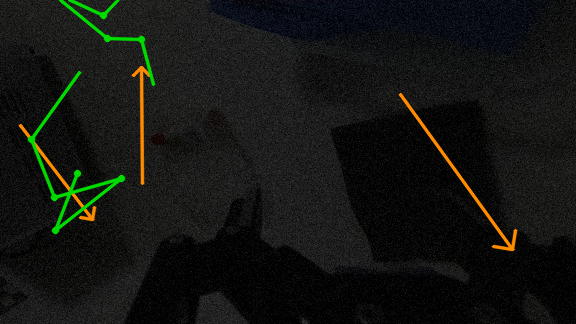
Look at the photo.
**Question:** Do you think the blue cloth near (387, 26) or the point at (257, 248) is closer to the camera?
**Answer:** The point at (257, 248)

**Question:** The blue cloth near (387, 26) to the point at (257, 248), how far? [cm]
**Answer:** 17.1cm

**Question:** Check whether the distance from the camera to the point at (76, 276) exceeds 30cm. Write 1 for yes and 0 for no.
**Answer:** 1

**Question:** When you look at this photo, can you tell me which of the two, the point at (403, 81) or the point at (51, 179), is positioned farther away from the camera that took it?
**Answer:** The point at (51, 179)

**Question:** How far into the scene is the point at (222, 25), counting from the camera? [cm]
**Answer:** 33.2cm

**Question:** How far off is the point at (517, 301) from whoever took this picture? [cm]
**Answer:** 8.2cm

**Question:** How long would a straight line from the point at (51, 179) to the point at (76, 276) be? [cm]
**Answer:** 23.7cm

